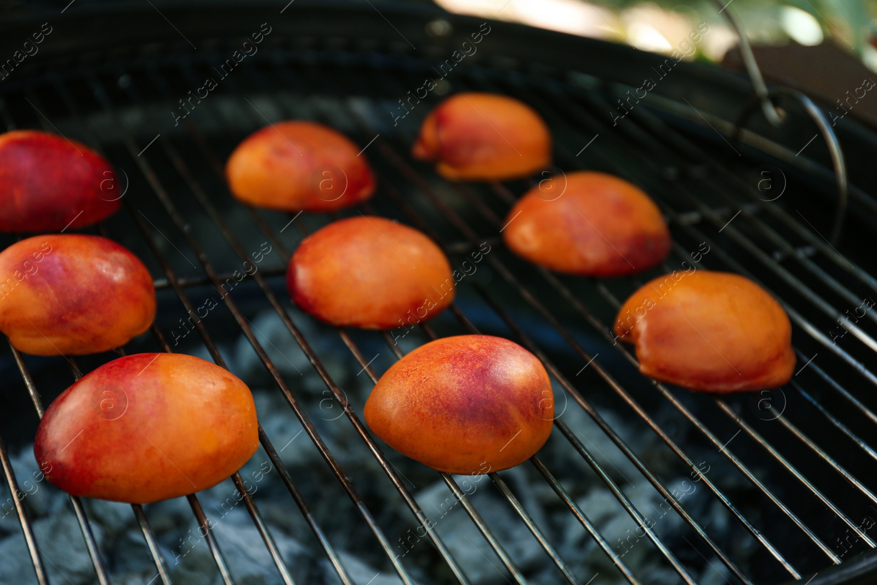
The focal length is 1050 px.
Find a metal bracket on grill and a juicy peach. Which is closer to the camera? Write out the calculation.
Metal bracket on grill: pixel (828, 142), depth ≈ 43.1 cm
Juicy peach: pixel (147, 429), depth ≈ 33.4 cm
Compare the depths: 33.4 < 43.1
Closer: juicy peach
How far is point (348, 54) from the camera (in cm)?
55.5
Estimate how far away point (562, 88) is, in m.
0.54
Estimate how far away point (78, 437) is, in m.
0.33
